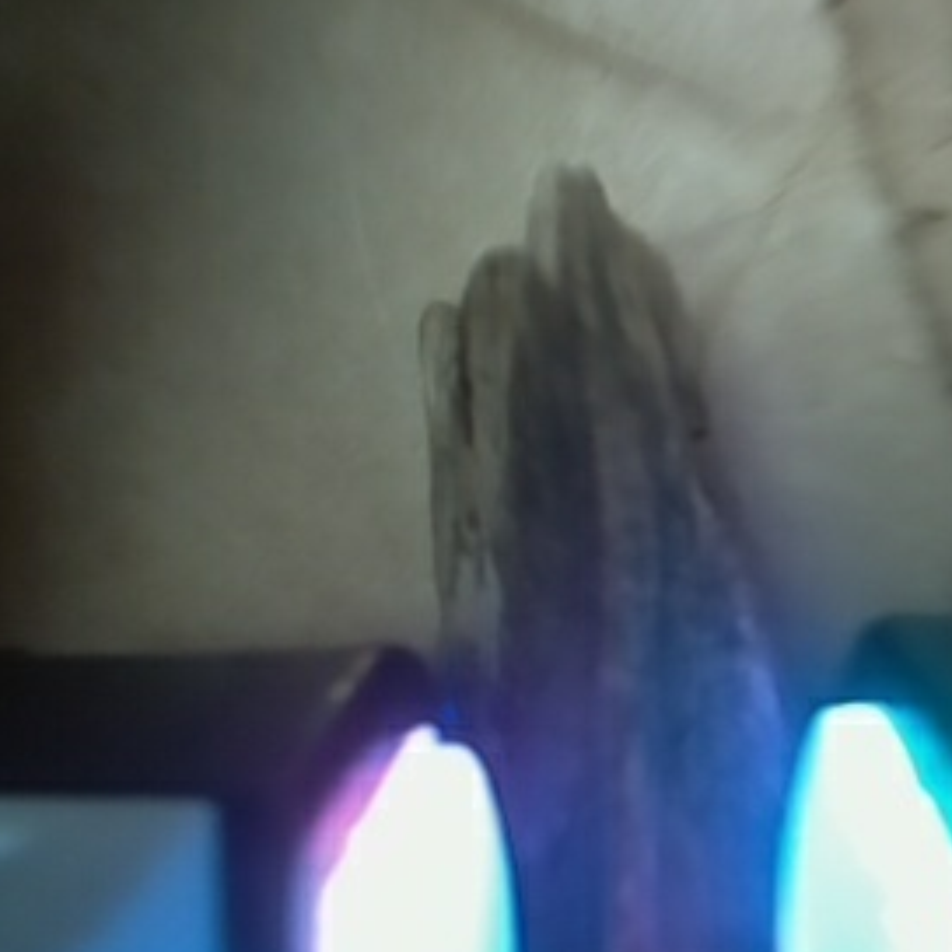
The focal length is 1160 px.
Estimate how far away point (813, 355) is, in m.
0.075
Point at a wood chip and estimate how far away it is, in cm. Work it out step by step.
Location: (589, 512)
Endpoints: (445, 696), (769, 638)
Size in pixels = √((769 - 445)² + (696 - 638)²) = 329 px
Physical size ≈ 2.2 cm
Distance from the camera = focal length · physical size / size in pixels = 1160 · 2.2 / 329 = 7.8 cm
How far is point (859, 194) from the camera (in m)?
0.075
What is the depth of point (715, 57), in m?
0.076
